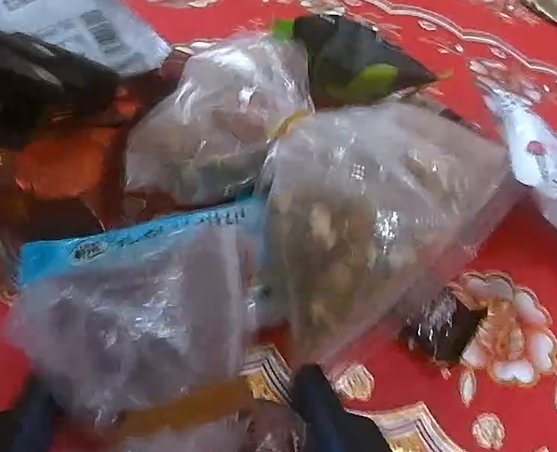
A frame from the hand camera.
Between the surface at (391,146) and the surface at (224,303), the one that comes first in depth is the surface at (224,303).
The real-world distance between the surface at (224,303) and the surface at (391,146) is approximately 6.4 cm.
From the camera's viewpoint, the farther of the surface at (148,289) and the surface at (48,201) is the surface at (48,201).
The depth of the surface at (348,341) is 11.5 cm.
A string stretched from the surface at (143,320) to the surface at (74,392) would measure 2.1 cm.
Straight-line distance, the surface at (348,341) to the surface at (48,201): 9.6 cm.
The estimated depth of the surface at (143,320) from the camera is 8.3 cm.
